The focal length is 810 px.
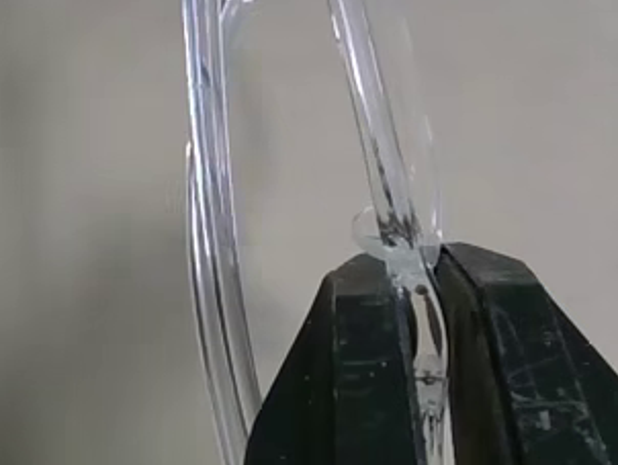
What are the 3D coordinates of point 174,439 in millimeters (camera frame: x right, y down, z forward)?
(-23, 36, 144)

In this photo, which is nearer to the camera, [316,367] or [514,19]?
[316,367]

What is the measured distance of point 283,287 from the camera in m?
0.147

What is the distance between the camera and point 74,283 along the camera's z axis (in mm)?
145

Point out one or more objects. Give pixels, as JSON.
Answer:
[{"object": "clear glasses", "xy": [357, 64]}]

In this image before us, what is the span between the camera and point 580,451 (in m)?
0.065

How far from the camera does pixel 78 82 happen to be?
0.486ft

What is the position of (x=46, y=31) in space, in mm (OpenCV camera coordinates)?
(-49, -37, 148)

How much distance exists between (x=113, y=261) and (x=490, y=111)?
0.076 m

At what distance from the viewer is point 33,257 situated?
0.145 meters

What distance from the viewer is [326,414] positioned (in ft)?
0.229

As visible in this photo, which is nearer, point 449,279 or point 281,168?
point 449,279

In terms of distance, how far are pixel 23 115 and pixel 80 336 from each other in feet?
0.136

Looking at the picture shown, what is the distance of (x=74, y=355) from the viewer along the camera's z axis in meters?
0.144

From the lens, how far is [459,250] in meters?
0.097

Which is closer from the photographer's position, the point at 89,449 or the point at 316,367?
the point at 316,367

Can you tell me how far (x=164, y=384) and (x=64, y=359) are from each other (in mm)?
18

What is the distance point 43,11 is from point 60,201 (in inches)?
1.42
